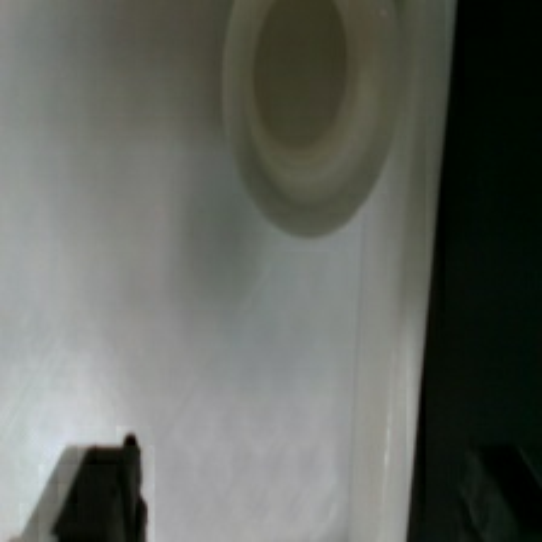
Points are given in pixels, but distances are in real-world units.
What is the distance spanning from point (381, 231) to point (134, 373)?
0.075 metres

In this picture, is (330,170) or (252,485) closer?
(330,170)

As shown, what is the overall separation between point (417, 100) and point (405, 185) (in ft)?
0.042

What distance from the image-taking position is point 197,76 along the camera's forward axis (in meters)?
0.097

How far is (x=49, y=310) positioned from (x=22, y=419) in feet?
0.074

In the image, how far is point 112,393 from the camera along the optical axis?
0.371 ft

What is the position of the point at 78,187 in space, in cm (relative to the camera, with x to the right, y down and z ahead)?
(-5.2, -1.2, 10.1)

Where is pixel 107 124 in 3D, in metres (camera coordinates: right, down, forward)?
(-0.043, -0.021, 0.099)

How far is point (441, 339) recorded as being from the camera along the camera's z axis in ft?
0.380

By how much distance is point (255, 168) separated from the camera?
0.331 ft

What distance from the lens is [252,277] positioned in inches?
4.28

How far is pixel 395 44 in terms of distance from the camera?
9.8 centimetres

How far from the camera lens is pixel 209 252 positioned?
107 mm

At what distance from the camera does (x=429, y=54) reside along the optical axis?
0.327 ft

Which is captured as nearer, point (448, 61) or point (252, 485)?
point (448, 61)

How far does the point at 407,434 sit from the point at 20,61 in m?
0.123

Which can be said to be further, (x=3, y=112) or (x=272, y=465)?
(x=272, y=465)

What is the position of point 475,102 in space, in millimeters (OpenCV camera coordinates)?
(54, -25, 103)

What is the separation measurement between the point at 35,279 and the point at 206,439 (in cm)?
5.4

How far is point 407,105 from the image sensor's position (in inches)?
4.01

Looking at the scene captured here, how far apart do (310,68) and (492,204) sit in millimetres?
56
